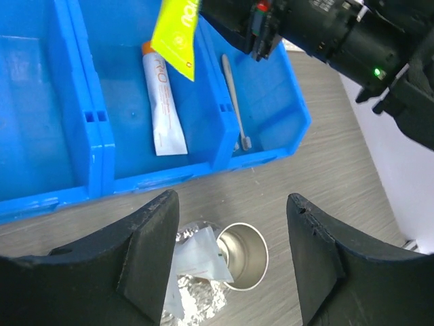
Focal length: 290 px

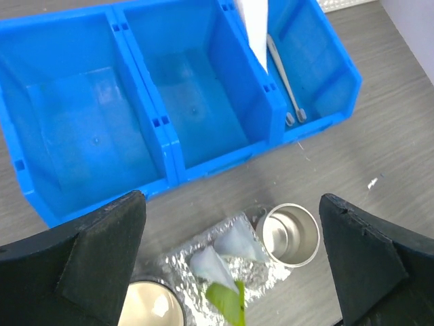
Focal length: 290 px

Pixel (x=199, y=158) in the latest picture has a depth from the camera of 454 mm.
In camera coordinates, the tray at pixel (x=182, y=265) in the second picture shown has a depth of 323 mm.
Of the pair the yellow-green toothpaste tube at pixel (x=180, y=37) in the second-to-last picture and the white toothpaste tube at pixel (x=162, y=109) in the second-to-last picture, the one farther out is the white toothpaste tube.
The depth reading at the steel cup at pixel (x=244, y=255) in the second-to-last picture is 394 mm.
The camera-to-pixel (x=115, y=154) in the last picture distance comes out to 434 mm.
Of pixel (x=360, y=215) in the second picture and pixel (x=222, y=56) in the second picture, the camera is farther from pixel (x=222, y=56) in the second picture.
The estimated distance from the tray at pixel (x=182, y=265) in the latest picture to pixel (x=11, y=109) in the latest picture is 250 mm.
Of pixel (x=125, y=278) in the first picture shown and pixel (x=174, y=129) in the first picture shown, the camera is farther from pixel (x=174, y=129) in the first picture shown.
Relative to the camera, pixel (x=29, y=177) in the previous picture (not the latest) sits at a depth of 337 mm.
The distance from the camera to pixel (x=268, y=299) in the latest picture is 415 mm.
